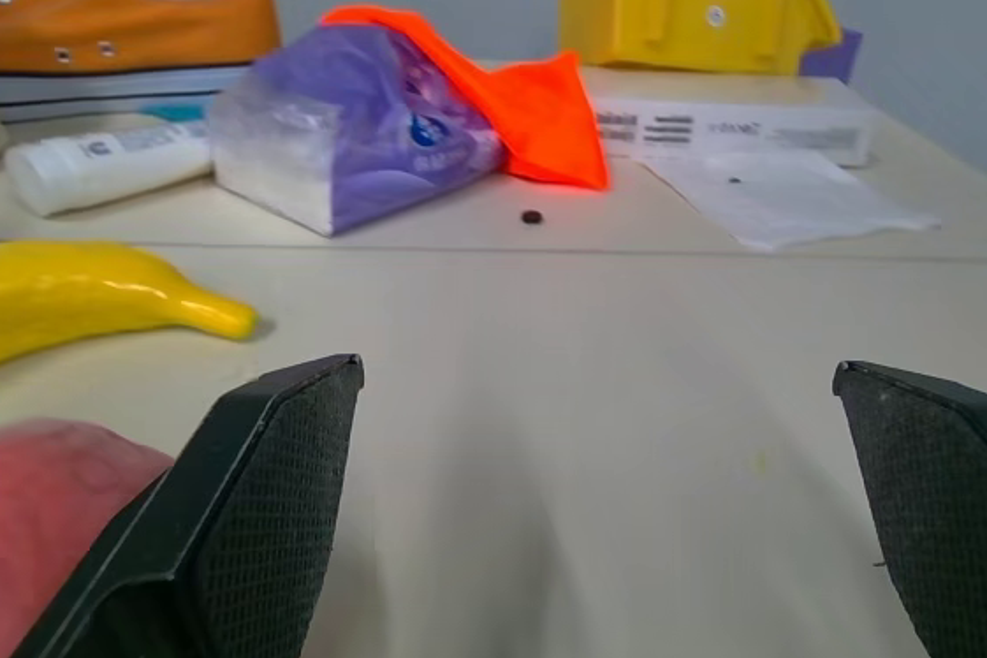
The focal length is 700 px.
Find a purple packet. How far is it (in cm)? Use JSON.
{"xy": [342, 129], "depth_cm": 31.4}
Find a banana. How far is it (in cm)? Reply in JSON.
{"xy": [44, 292], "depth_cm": 20.6}
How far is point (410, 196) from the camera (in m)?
0.34
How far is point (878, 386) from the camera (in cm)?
9.2
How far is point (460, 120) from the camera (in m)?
0.36
